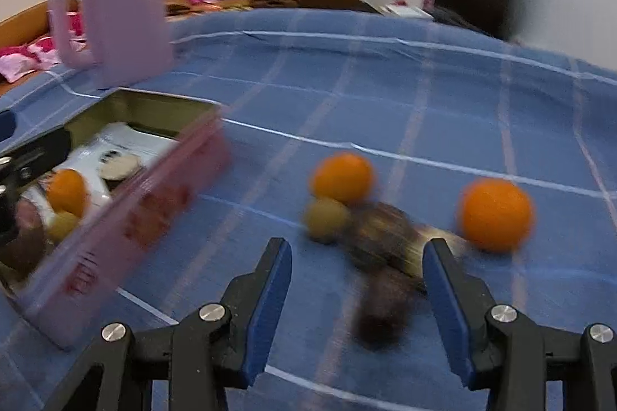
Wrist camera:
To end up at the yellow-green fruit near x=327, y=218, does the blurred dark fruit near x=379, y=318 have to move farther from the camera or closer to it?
farther
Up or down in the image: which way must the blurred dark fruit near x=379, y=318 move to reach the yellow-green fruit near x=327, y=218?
up
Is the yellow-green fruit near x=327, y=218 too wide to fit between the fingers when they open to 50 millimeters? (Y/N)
N
